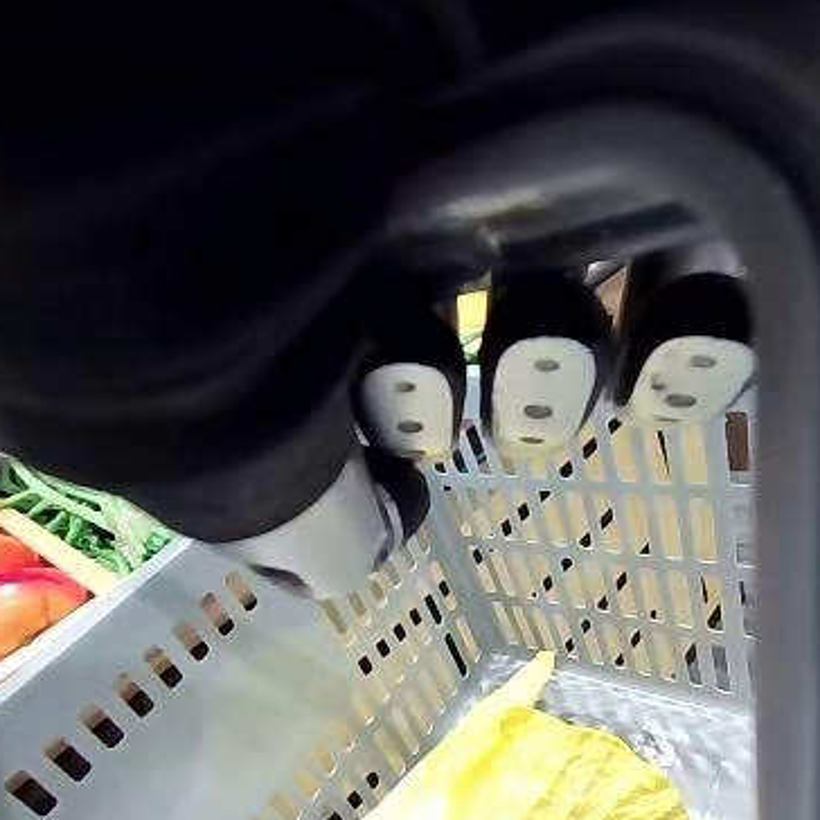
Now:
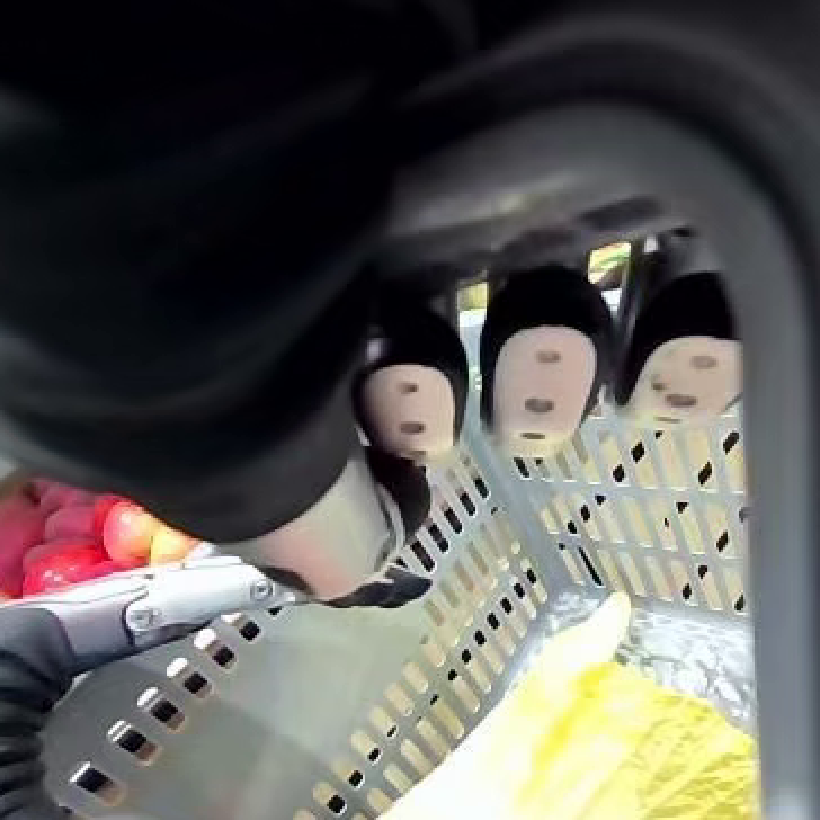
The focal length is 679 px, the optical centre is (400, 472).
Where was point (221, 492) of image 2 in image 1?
on the gripper
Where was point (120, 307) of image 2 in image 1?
on the gripper
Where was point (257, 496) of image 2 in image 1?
on the gripper
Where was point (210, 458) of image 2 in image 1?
on the gripper
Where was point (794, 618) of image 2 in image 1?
on the gripper
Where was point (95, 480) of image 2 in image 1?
on the gripper
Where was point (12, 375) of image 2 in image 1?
on the gripper
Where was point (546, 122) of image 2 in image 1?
on the gripper
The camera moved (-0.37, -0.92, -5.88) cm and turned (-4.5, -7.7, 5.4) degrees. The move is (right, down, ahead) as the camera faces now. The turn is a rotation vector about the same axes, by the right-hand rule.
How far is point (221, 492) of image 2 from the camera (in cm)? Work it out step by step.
Same point in image 1: it moves with the camera, so can't triangulate
Depth ≈ 8.1 cm
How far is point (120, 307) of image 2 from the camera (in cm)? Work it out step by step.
Same point in image 1: it moves with the camera, so can't triangulate
Depth ≈ 5.9 cm
